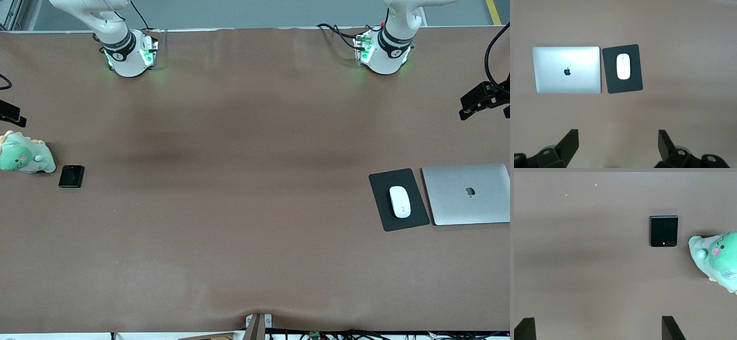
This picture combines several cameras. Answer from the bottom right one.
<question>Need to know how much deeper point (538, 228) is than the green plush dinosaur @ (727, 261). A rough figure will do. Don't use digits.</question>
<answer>Fourteen centimetres</answer>
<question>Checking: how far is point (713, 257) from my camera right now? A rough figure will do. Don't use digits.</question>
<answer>Forty-six centimetres</answer>
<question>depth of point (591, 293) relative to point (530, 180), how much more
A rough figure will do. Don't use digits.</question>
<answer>Eleven centimetres</answer>
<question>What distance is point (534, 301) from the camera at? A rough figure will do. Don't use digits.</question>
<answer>Sixty-five centimetres</answer>
